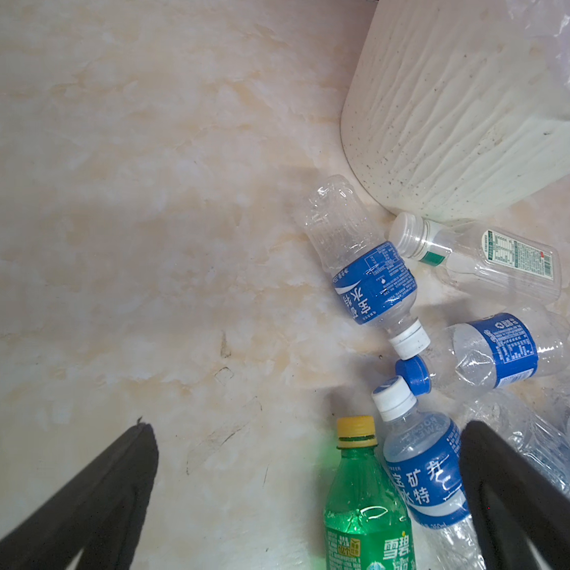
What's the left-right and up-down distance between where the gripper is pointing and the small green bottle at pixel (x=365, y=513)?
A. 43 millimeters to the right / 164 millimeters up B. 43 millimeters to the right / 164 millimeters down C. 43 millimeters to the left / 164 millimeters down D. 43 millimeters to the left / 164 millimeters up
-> B
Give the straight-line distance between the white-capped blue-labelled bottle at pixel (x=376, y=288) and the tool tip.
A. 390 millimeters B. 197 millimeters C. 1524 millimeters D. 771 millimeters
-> B
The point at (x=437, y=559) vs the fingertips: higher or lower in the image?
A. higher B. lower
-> B
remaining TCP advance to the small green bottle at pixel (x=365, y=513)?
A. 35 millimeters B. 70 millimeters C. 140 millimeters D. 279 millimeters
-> B
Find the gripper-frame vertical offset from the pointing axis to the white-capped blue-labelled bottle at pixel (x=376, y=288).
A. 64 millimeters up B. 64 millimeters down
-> B
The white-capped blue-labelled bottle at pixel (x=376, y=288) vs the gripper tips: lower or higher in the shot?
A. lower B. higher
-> B
